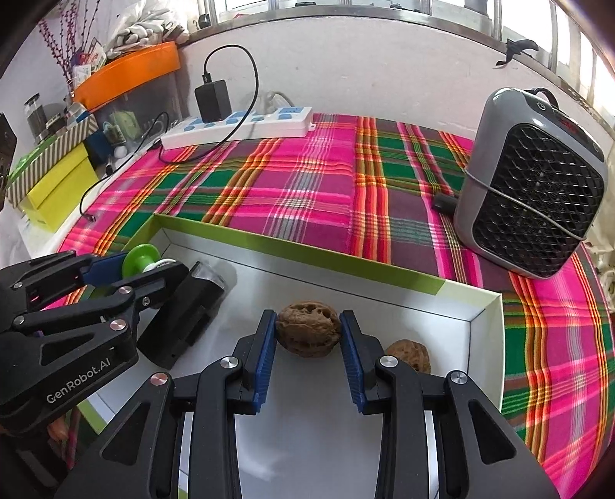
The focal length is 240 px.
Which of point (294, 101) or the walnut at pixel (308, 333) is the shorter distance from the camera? the walnut at pixel (308, 333)
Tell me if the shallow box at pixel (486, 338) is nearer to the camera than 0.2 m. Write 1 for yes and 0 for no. 1
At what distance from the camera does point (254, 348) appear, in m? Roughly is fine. 0.08 m
